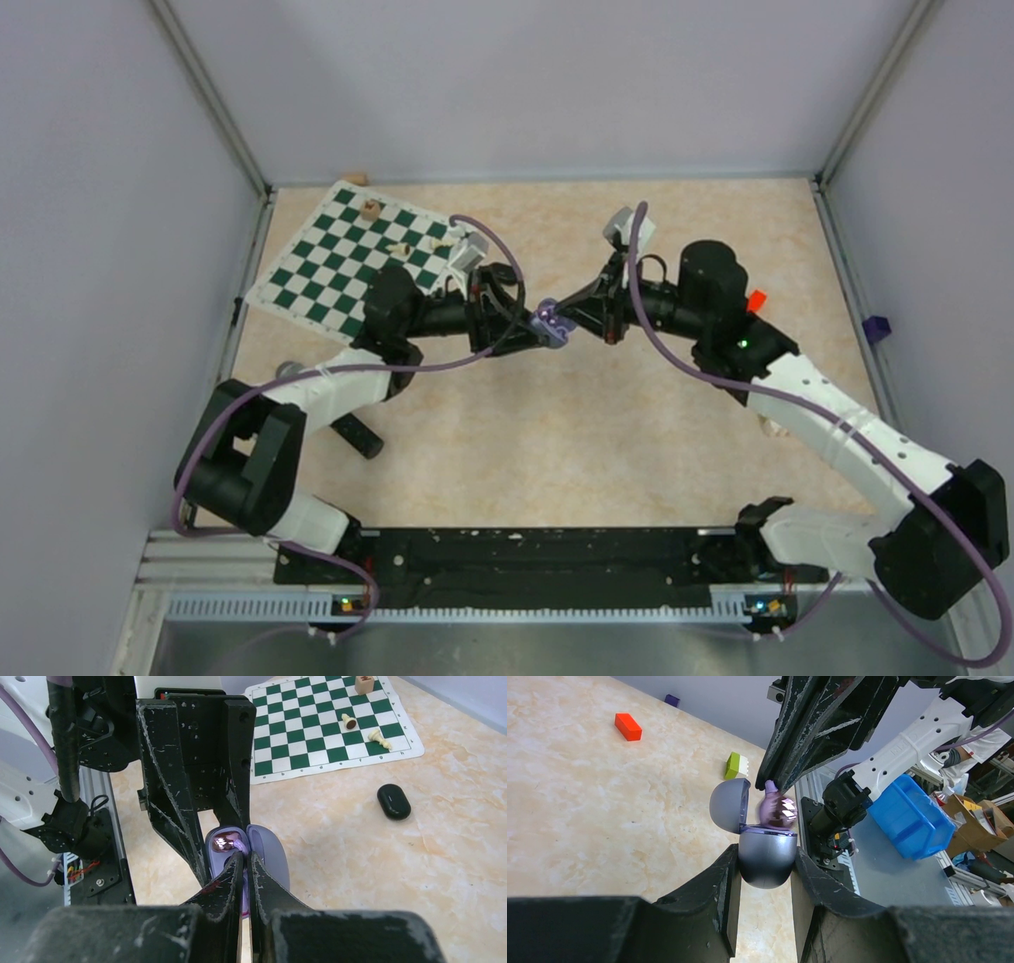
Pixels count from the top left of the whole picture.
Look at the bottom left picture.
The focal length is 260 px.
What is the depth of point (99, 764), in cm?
27.0
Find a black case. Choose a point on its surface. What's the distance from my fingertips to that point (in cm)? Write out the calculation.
Where the fingertips would meet: pixel (246, 857), depth ≈ 14.9 cm
Black case: pixel (394, 801), depth ≈ 40.8 cm
Ahead = object depth - fingertip depth = 40.8 - 14.9 = 25.9 cm
Right of the fingertips ≈ 22.7 cm
Down from the fingertips ≈ -5.1 cm
Straight-line distance = sqrt(ahead^2 + right^2 + down^2) = sqrt(25.9^2 + 22.7^2 + (-5.1)^2) = 34.8 cm
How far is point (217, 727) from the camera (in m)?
0.186
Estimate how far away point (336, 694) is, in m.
0.596
